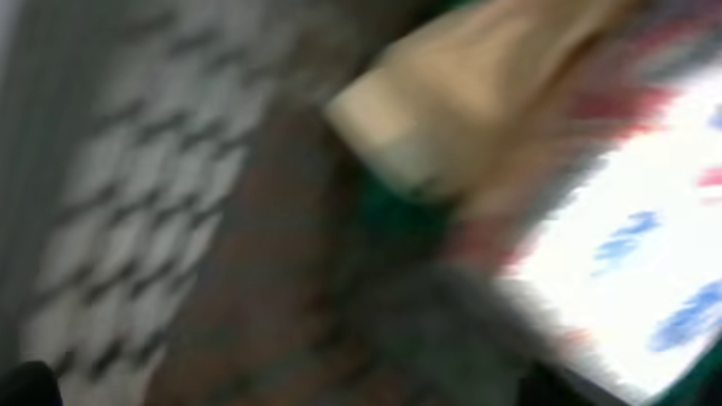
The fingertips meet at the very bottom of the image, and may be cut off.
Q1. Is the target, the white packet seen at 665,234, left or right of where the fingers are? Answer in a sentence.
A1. With respect to the fingers, the white packet seen at 665,234 is located on the right.

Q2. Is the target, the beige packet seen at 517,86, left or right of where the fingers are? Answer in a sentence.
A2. With respect to the fingers, the beige packet seen at 517,86 is located on the right.

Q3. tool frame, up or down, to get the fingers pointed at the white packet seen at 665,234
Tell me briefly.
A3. Move down.

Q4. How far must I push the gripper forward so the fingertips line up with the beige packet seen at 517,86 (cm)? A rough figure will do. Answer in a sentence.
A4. In the pointing direction, the distance still to close between the jaws and the beige packet seen at 517,86 is 17 cm.

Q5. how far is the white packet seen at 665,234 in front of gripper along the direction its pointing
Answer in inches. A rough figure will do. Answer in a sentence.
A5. Measured along the approach axis, the fingertips are short of the white packet seen at 665,234 by 4 in.

